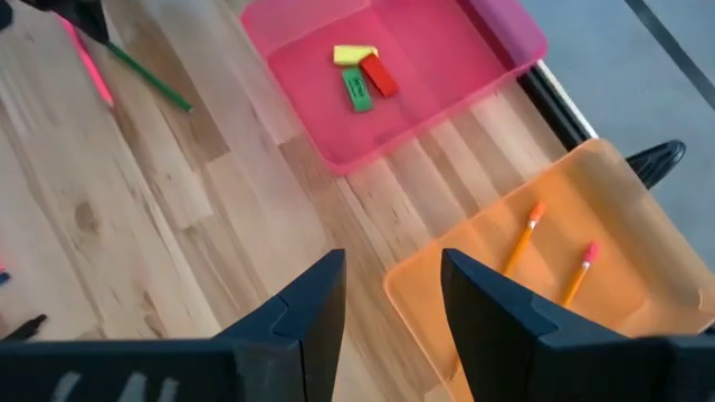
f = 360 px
**Turn this picture through a half turn: is the green pencil near (132, 65) then on the right or left of it?**
right

**If the arm reached for the image centre instead of the green pencil near (132, 65), which way would it be off from the green pencil near (132, 65), right or left?**
right

**Were the wrist camera rolled upside down about its lens axis, would the pink pencil near (93, 70) show up to the left or right of the red eraser near (371, 65)?**
right

